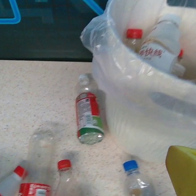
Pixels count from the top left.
Sideways move to line up with the green-labelled bottle at (89,115), please. [centimeters]
=> Right by 2.2 centimeters
How far does the arm still need to advance before the fingertips are even with the green-labelled bottle at (89,115), in centimeters?
=> 27.5 centimeters
